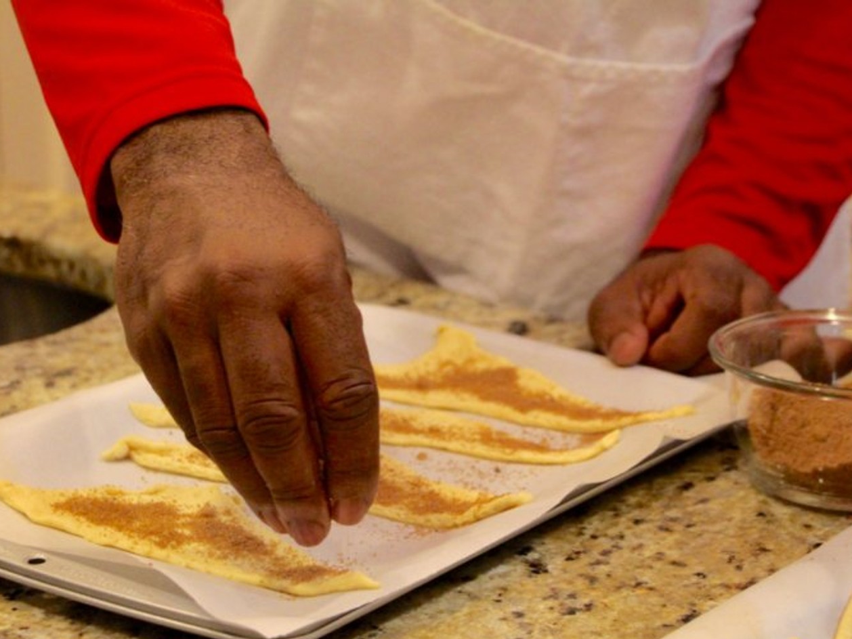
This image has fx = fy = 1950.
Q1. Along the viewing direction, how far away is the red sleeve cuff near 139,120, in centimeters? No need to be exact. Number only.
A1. 80

